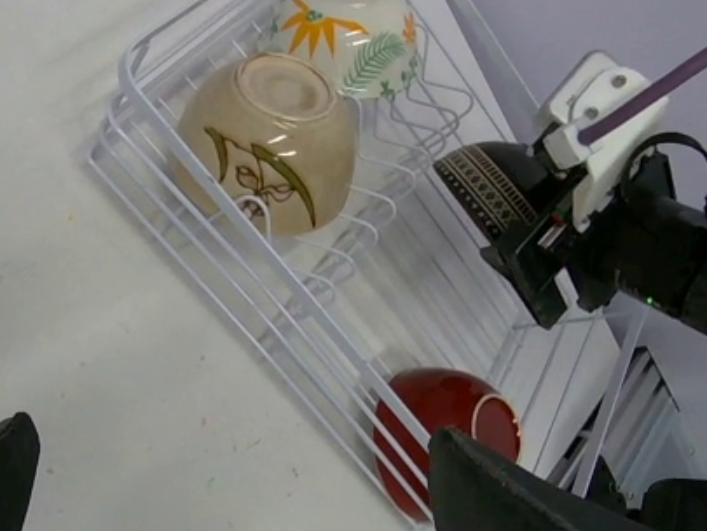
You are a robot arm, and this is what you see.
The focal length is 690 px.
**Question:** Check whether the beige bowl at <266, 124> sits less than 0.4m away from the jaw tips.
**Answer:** Yes

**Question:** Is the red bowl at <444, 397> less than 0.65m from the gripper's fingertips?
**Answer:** Yes

